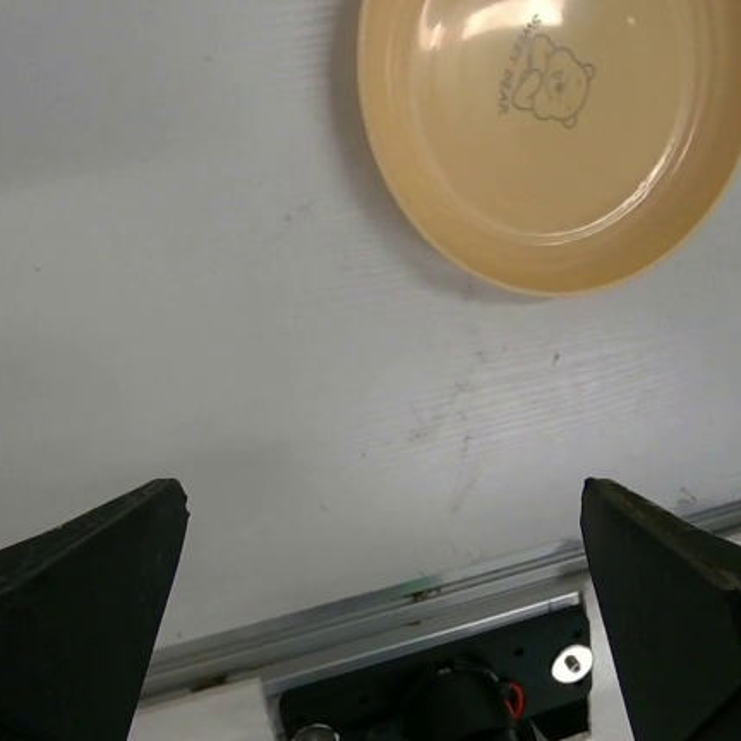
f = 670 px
Input: How much distance separates the camera from the smooth yellow-orange plate @ (554, 138)? Reply in plain English.
Output: Around 32.1 cm.
Input: Looking at the image, how far left or right of the fingertips is the smooth yellow-orange plate @ (554, 138)? Reply in plain English.
Output: For the smooth yellow-orange plate @ (554, 138): 7.9 cm to the right.
